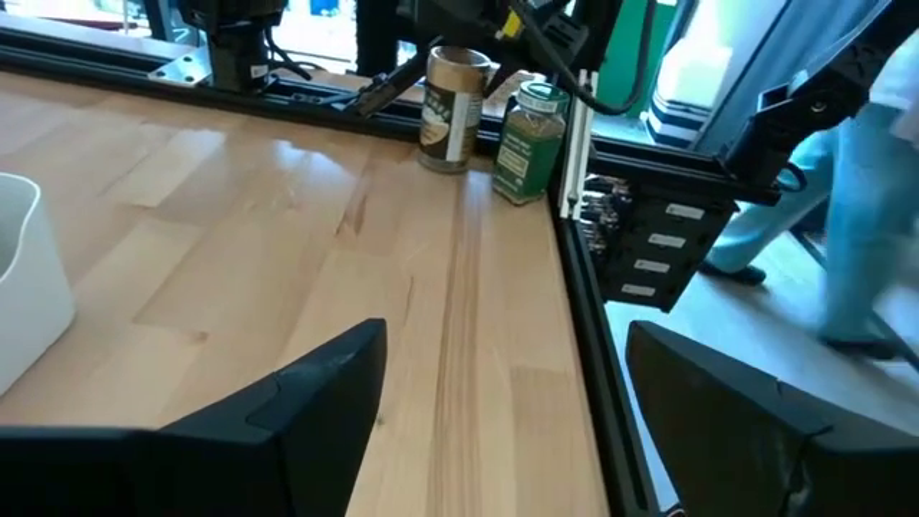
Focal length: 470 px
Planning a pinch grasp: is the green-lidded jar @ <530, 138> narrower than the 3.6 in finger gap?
Yes.

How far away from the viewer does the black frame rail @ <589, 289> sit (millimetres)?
374 mm.

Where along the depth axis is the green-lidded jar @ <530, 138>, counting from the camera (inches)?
16.5 in.

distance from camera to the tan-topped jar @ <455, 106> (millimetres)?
433 mm.

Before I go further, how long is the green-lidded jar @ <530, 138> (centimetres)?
11.1 cm.

